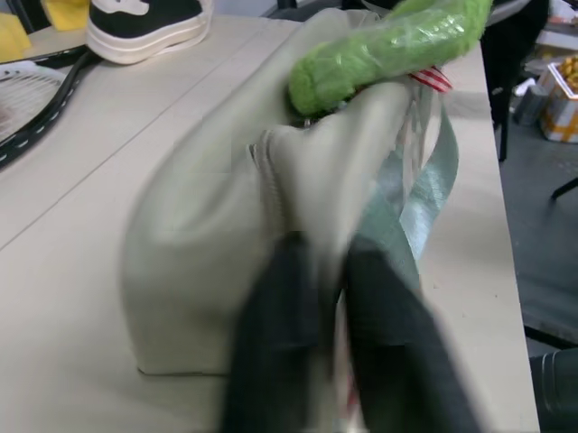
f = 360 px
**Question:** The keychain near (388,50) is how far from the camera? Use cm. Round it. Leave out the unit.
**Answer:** 12

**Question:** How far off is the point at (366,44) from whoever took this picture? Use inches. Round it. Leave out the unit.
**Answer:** 5

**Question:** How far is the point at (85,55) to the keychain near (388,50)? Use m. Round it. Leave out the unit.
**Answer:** 0.51

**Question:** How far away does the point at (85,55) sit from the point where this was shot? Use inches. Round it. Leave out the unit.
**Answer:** 19

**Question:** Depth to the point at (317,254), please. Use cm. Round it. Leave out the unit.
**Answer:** 8

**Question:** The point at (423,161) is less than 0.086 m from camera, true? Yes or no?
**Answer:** no

